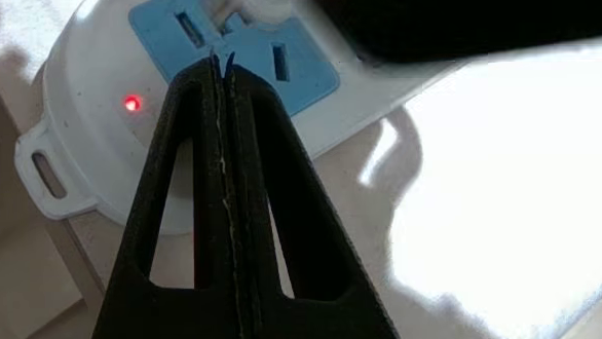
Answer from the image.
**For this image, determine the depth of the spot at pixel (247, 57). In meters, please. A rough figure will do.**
That's 0.14 m.

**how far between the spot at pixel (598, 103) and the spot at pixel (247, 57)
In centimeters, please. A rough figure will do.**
18 cm

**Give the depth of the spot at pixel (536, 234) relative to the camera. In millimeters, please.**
Close to 237 mm.

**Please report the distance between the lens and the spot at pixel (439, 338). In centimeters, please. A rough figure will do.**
Depth: 21 cm.

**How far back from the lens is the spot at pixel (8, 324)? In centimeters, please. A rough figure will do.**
The spot at pixel (8, 324) sits about 82 cm away.

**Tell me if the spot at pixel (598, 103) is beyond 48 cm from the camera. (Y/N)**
N

